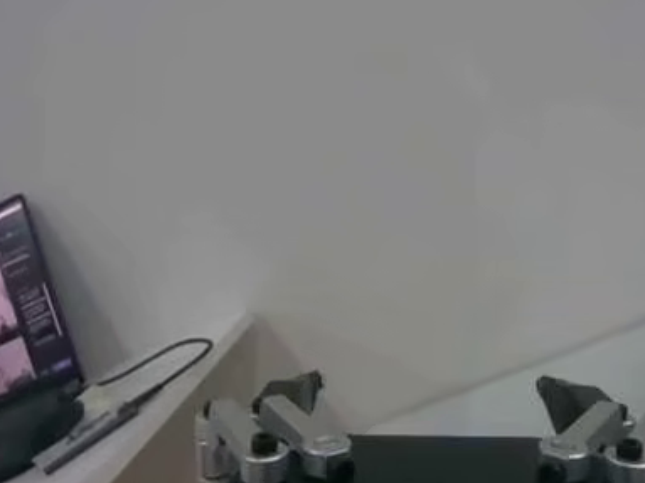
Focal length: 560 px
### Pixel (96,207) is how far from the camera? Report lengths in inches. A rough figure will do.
It's 29 in away.

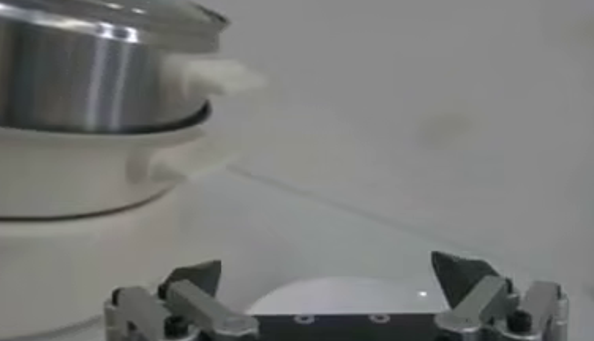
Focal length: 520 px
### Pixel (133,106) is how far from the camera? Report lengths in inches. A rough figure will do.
It's 12 in away.

